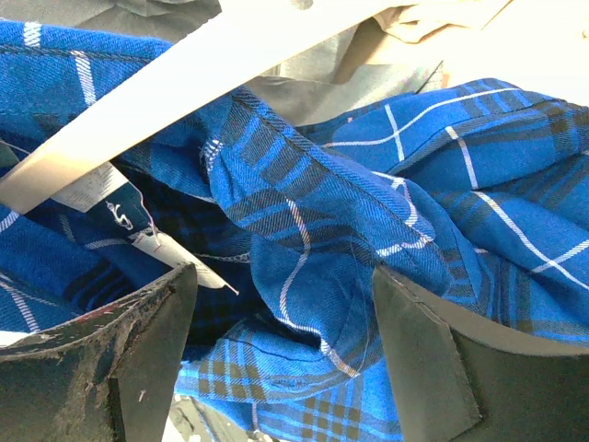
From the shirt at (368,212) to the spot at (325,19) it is 7 centimetres.
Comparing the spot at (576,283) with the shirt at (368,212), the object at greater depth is the spot at (576,283).
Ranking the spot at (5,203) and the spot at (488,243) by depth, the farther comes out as the spot at (488,243).
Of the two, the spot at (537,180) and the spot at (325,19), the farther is the spot at (537,180).
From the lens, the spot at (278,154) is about 13 centimetres away.
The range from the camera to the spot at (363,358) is 15 centimetres.
